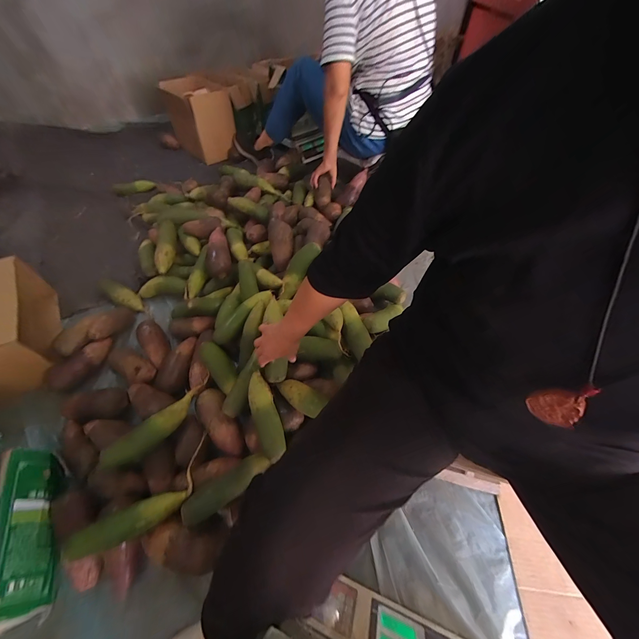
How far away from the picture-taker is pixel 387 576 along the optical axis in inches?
20.73

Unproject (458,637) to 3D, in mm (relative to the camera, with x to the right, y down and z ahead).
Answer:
(234, 536, 468)

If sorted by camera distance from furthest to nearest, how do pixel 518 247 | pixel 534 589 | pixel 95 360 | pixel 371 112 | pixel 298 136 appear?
pixel 298 136, pixel 371 112, pixel 95 360, pixel 534 589, pixel 518 247

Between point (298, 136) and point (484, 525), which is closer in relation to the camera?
point (484, 525)

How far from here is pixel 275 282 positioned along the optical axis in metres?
0.825

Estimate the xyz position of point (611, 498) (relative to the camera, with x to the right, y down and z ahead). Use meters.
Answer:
(0.317, 0.195, 0.302)

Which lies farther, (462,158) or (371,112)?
(371,112)

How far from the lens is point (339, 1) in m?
0.811

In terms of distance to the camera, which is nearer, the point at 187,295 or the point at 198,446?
the point at 198,446

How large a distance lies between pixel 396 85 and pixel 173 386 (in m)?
1.170

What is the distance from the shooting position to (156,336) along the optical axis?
776mm

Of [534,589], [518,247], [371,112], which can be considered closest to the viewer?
[518,247]

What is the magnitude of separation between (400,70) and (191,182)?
35.63 inches

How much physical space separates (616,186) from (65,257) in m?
1.599

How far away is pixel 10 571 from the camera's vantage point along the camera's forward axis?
44.7cm

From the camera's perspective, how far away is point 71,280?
1187mm

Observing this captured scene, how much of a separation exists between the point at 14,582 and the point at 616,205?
2.844ft

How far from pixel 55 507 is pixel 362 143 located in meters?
1.362

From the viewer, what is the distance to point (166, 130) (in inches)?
69.60

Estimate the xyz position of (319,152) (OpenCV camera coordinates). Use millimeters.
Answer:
(1, -935, 1551)

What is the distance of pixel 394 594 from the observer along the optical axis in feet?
1.659

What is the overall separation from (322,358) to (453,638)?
53.8 cm

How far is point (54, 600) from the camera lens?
50.3 cm
